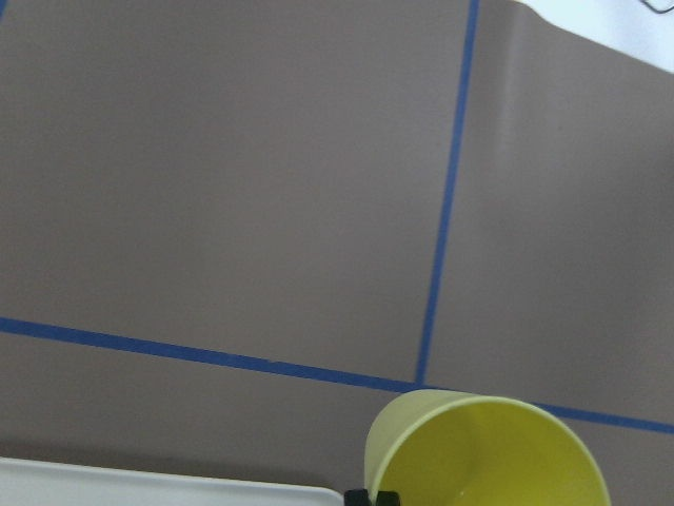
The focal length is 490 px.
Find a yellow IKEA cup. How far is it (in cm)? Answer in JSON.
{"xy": [497, 466], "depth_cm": 24.0}
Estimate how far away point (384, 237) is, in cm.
44.2
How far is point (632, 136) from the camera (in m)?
0.55
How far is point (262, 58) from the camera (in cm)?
43.1
